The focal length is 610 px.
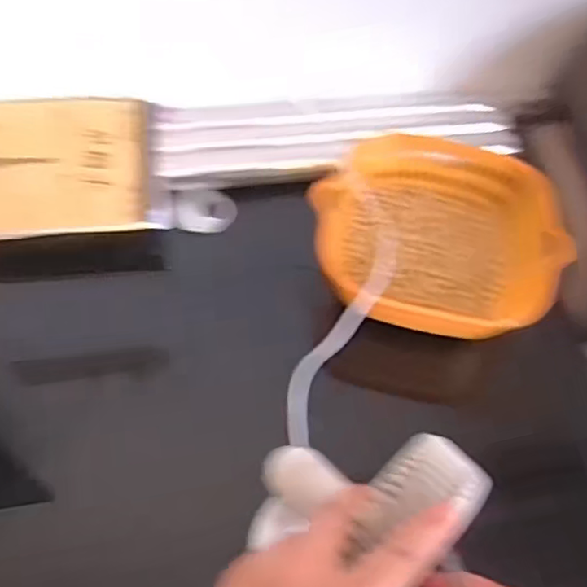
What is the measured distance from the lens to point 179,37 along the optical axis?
0.964 metres

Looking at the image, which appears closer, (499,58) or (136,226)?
(136,226)

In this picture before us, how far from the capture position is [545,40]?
66.1cm

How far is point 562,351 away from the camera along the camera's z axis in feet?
1.890

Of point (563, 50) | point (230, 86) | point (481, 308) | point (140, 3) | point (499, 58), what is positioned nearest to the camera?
point (481, 308)

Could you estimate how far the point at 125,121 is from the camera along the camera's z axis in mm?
628

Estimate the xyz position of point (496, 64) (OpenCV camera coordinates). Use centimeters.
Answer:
(23.7, -26.5, 72.5)

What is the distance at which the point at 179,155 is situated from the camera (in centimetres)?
70.9

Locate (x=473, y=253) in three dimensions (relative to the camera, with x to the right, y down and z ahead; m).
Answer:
(0.177, -0.039, 0.598)

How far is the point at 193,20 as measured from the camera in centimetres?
98.3

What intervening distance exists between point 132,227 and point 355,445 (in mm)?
302

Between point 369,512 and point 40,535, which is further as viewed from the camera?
point 40,535

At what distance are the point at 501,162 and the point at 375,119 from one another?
0.182 metres

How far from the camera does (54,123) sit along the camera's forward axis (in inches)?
24.63

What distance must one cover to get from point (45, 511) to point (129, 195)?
1.086 feet

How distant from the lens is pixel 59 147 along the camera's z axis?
2.058ft

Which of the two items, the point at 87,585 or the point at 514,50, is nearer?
the point at 87,585

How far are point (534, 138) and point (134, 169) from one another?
42.7cm

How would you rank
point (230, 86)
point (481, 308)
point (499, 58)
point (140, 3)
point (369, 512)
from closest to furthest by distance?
point (369, 512) < point (481, 308) < point (499, 58) < point (140, 3) < point (230, 86)

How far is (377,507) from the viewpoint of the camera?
0.286 m

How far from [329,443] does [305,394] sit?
0.129m

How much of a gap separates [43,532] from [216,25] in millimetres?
778

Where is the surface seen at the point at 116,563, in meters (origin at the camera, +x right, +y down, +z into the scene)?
(-0.187, 0.284, 0.629)
